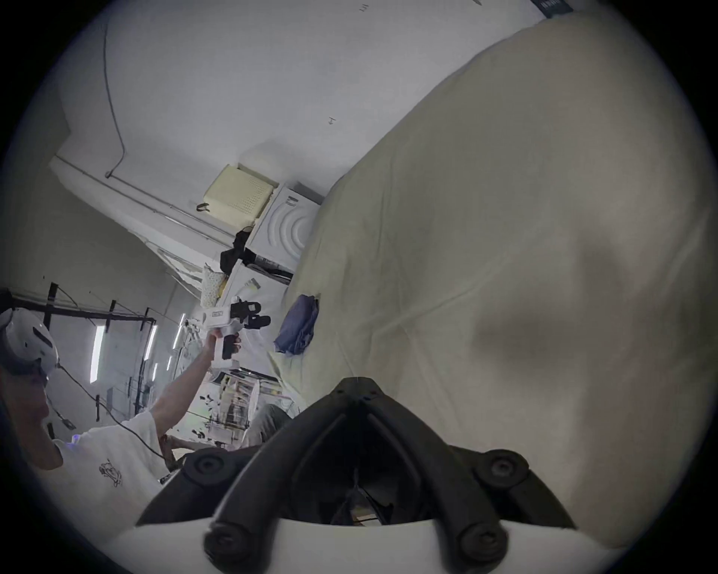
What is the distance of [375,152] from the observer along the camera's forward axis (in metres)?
0.848

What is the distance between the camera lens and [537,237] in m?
0.147

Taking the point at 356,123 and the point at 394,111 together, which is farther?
the point at 356,123

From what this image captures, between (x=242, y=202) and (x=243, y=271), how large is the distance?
1.902 ft

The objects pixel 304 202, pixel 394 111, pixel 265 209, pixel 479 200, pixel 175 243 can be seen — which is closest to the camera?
pixel 479 200

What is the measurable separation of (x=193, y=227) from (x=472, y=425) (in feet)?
8.023

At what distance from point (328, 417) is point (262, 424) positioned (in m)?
1.097

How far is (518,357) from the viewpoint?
0.133 metres

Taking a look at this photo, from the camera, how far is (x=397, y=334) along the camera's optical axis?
0.266m

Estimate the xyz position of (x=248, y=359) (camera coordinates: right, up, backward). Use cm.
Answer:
(-62.1, -40.6, -104.8)

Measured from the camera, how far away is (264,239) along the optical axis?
4.011 feet

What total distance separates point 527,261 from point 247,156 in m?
1.777

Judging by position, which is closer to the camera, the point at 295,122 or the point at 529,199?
the point at 529,199

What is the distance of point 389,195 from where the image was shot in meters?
0.467

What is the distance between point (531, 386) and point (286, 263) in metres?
1.315

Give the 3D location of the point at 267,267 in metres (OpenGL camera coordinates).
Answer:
(-0.580, 0.130, -1.270)

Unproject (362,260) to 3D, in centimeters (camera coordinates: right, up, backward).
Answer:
(0.8, 5.6, -44.0)

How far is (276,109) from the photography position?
881 mm

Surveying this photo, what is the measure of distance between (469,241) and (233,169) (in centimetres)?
176.9

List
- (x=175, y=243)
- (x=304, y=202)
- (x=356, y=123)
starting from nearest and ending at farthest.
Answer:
(x=356, y=123) < (x=304, y=202) < (x=175, y=243)

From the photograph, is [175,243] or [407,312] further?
[175,243]

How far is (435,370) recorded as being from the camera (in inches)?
7.74

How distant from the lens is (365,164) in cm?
88.4
